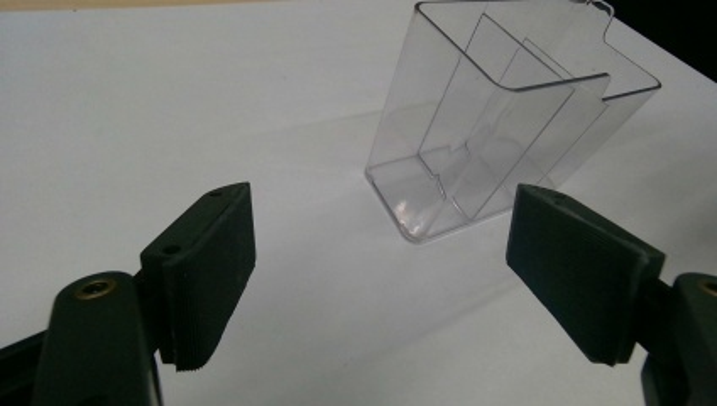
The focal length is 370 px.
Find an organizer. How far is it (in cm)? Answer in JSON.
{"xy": [498, 127], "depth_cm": 13.8}
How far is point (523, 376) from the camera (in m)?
0.171
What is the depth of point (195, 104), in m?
0.235
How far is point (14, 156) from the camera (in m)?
0.187
